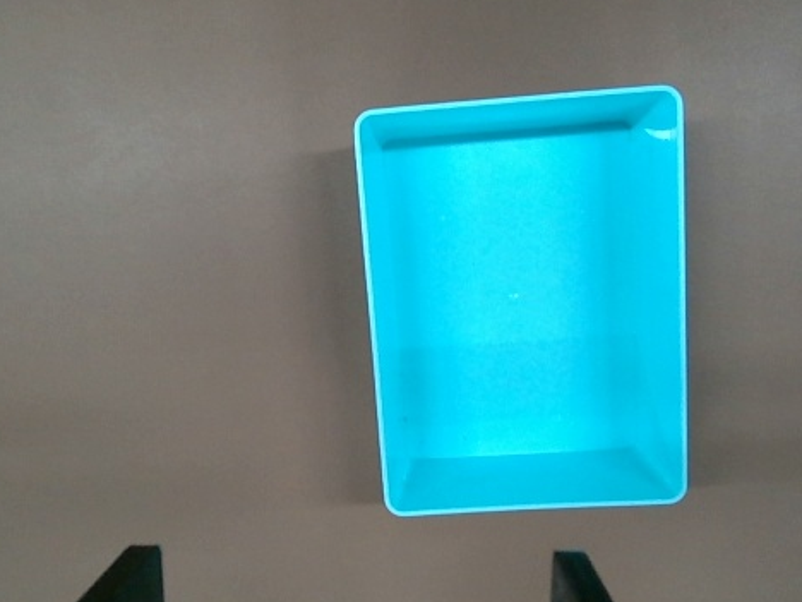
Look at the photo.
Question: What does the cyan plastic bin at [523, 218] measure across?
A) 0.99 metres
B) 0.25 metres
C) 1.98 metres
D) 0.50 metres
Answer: B

